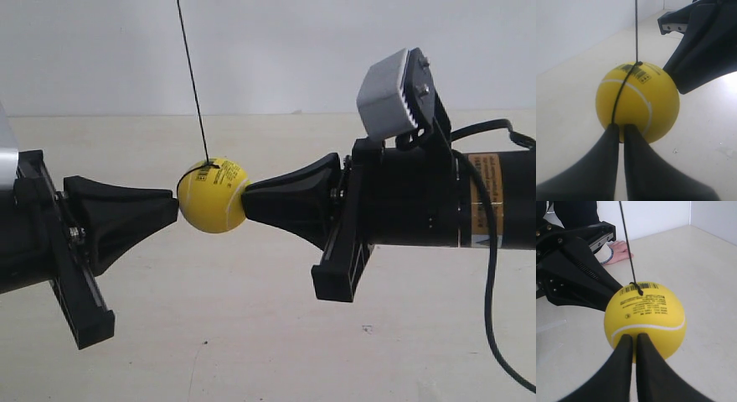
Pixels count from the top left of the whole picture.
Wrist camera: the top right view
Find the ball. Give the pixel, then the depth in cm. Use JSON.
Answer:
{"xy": [637, 102], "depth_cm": 12.5}

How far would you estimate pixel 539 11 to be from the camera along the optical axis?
1.648 ft

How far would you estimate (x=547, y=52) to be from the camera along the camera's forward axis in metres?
0.567

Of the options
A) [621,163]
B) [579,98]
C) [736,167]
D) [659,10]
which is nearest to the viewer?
[621,163]

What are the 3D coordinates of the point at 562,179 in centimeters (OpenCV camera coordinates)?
(-2.2, 2.3, 6.0)

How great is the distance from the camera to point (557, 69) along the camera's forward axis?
1.973ft

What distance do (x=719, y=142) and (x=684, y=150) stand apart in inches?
2.44

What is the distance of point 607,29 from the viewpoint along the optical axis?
2.459ft

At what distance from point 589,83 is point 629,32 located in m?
0.383

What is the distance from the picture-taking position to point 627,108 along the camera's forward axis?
0.126m

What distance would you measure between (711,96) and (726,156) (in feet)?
0.511

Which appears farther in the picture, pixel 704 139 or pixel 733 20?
pixel 704 139

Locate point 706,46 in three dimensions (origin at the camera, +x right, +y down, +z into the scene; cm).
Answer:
(5.1, -3.9, 15.2)

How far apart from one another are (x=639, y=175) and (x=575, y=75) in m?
0.537

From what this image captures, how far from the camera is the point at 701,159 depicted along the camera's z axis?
1.086 feet

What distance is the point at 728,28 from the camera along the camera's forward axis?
0.146 metres

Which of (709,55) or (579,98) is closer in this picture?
(709,55)

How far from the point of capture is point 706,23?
0.153 m
